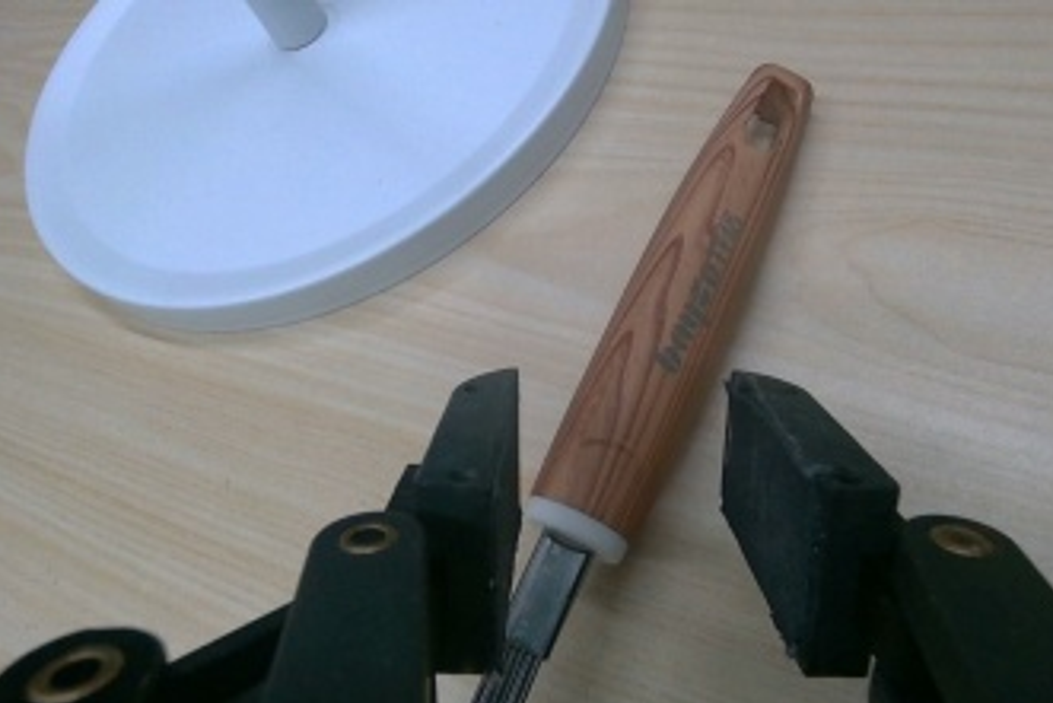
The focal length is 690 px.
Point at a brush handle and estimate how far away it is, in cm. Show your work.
Pixel: (644, 386)
Edge pixels: (630, 283), (725, 328)
Apparent size = √((725 - 630)² + (328 - 283)²) = 105 px
Real size ≈ 2.1 cm
Distance = focal length × real size / apparent size = 690 × 2.1 / 105 = 13.8 cm
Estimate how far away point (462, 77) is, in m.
0.193
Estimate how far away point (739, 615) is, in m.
0.129
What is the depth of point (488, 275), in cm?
17.6
